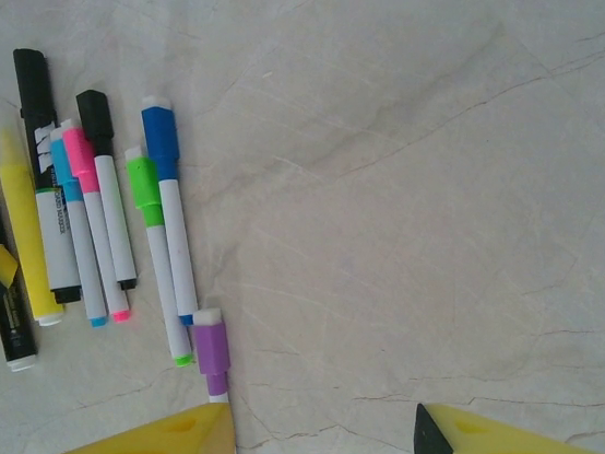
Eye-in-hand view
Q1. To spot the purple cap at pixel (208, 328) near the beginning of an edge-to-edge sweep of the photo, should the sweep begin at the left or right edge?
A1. left

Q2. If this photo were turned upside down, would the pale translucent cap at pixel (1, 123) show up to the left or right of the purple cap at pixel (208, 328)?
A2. right

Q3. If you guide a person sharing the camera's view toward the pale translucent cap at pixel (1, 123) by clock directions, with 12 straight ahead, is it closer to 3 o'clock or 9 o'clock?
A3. 9 o'clock

